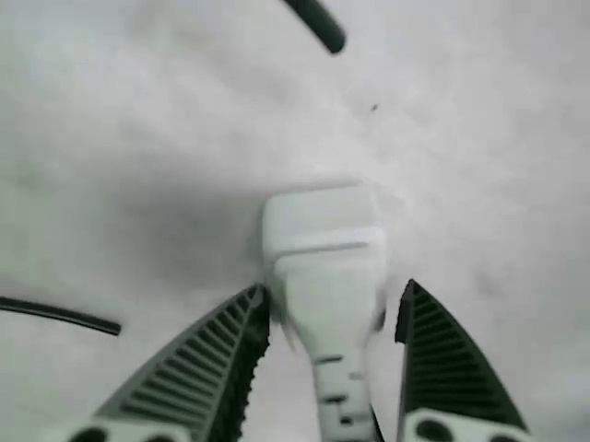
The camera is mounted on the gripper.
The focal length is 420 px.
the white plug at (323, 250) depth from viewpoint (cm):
11
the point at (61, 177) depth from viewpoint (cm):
11
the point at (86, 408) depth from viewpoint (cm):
18
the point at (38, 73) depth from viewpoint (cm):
9
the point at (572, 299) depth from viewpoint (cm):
15
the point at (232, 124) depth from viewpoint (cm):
10
